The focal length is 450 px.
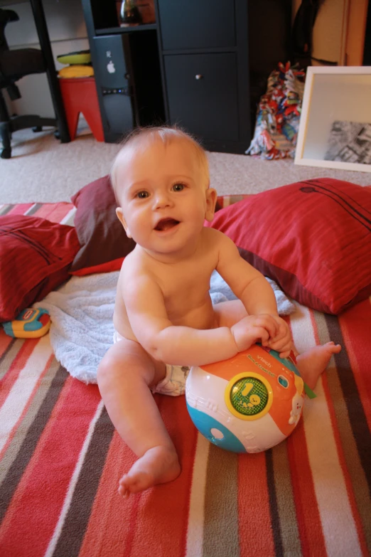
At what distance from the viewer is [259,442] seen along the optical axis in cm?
64

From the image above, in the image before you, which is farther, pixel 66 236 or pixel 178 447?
pixel 66 236

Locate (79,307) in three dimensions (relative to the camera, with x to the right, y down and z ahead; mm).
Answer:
(-254, 70, 1083)

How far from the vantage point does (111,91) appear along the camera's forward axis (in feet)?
7.65

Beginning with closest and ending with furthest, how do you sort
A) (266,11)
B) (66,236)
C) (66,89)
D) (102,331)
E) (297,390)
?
(297,390) → (102,331) → (66,236) → (266,11) → (66,89)

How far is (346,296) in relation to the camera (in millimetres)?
921

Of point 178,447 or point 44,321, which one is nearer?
point 178,447

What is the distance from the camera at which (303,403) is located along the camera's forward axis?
0.69m

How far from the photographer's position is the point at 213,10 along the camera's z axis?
6.18 feet

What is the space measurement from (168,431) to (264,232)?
53cm

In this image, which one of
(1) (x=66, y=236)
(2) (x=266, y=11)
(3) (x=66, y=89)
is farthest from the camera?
(3) (x=66, y=89)

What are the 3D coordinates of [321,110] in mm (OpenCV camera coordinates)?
(578, -712, 1911)

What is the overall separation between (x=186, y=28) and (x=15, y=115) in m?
1.70

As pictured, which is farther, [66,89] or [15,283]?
[66,89]

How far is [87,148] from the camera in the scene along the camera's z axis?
98.2 inches

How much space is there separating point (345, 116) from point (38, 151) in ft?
5.35

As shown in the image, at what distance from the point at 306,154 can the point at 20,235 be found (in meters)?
1.32

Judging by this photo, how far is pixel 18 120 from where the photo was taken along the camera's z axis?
2559 mm

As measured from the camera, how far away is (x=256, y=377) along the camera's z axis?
64 cm

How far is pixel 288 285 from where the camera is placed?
3.33ft

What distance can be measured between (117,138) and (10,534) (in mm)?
2143

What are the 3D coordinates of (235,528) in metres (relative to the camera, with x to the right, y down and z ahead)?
(0.07, 0.33, 0.60)

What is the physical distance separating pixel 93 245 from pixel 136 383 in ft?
1.84
